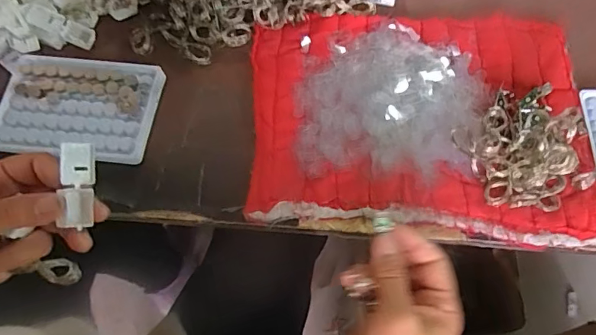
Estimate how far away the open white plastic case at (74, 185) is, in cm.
30.3
